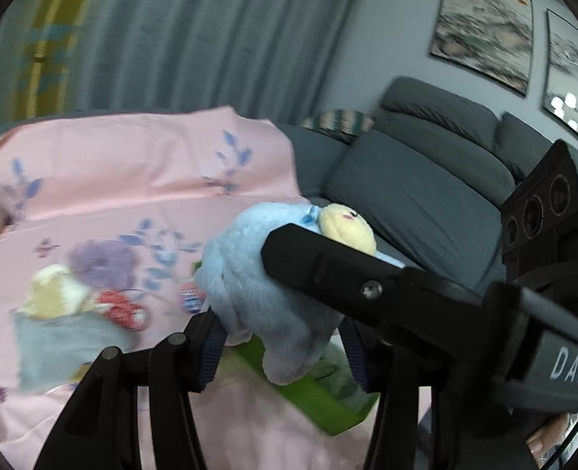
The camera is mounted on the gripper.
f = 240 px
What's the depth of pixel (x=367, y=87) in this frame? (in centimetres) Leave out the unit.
114.9

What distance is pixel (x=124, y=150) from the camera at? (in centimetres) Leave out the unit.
43.9

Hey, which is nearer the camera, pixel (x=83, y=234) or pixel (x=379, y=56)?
pixel (x=83, y=234)

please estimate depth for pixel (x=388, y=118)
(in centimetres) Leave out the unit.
91.9

